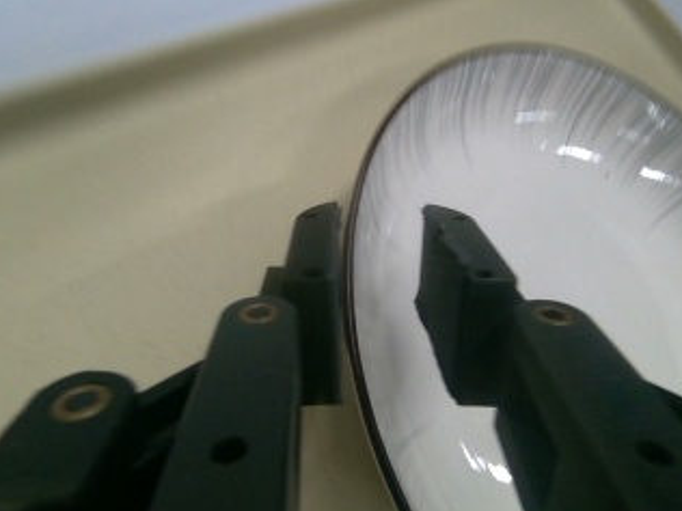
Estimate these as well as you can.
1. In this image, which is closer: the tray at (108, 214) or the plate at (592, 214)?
The tray is closer.
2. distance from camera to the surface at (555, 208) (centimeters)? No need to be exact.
17cm, roughly.
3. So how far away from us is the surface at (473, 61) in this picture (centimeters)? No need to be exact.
Maybe 16cm.
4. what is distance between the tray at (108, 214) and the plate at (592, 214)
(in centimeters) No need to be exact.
About 17cm, straight-line.
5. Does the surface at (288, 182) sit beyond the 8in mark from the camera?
no
